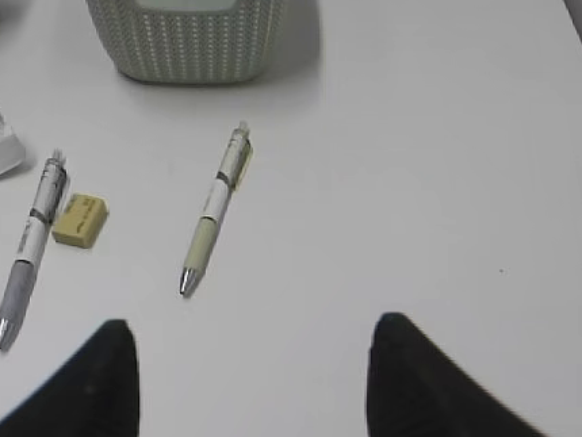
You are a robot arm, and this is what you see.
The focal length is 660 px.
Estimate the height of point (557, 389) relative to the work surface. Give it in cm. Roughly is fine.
0 cm.

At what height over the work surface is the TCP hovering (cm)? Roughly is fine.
22 cm.

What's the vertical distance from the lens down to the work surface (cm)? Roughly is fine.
33 cm.

